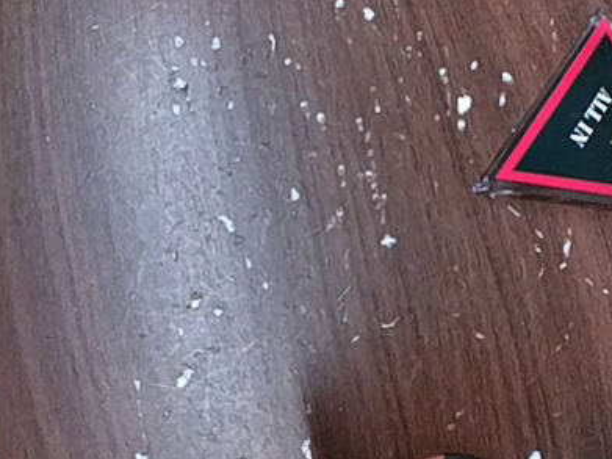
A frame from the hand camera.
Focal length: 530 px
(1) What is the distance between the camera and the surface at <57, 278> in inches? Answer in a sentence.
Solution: Relative to the camera, the surface at <57, 278> sits at a depth of 6.4 inches.
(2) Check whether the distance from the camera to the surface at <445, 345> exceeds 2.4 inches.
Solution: Yes.
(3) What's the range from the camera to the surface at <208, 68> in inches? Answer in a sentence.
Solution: From the viewpoint of this photo, the surface at <208, 68> is 6.2 inches away.
